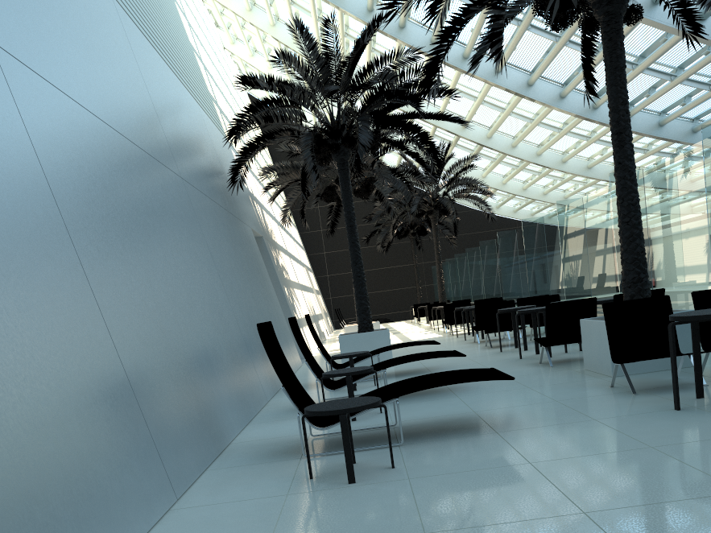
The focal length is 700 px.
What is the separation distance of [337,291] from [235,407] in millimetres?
31204

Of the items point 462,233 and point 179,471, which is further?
point 462,233

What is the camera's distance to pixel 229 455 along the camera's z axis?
6.20m

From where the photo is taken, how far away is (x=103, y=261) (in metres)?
5.31

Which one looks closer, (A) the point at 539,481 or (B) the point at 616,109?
(A) the point at 539,481

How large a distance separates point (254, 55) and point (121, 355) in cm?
2970

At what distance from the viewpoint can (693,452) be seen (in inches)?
169

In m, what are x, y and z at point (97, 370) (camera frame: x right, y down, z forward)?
(-1.60, 0.65, 4.34)

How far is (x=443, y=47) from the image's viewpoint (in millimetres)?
9557

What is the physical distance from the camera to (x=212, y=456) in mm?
6008

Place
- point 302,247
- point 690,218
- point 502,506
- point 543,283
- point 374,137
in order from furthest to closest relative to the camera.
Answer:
point 302,247, point 543,283, point 374,137, point 690,218, point 502,506

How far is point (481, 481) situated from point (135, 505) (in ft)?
6.96

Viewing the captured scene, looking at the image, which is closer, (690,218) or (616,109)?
(616,109)

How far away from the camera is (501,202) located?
37236 mm

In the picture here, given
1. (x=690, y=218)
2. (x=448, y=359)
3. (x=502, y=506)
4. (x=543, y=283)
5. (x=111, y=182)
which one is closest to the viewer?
(x=502, y=506)

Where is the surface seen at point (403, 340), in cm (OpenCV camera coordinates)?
(141, 215, 2050)

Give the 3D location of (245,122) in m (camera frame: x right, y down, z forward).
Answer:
(-1.94, -2.48, 12.99)

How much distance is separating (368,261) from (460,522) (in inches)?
1396

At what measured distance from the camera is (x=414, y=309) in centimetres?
3248

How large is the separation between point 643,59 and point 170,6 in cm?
1097

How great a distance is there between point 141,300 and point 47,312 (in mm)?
1842

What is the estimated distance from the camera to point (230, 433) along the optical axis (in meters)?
6.97

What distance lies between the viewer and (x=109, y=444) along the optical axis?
13.3 ft
